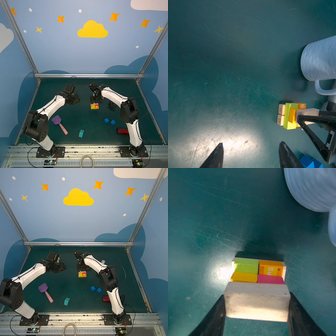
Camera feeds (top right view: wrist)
[INFO] pre-approach gripper alignment for the white mug at (328, 58): Right: 6.7in / up: 2.3in
[INFO] the white mug at (328, 58) distance to camera: 8.0in
